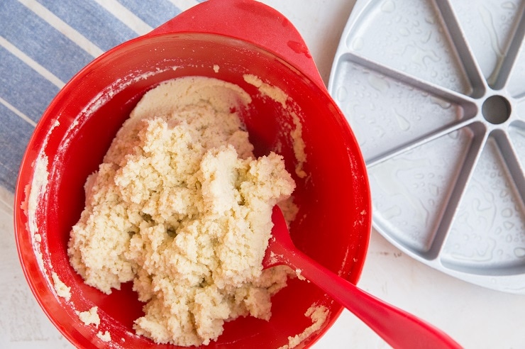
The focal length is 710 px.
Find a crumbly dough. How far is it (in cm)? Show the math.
Location: (183, 213)
Opposite edges: (181, 345), (187, 79)
Span in the image = sqrt((187 - 181)^2 + (345 - 79)^2) = 266 px
True span: about 16.5 cm
Depth = focal length * true span / span in the image = 710 * 16.5 / 266 = 44.0 cm
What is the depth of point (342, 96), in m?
0.52
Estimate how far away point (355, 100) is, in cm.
51.7
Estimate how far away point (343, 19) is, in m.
0.52
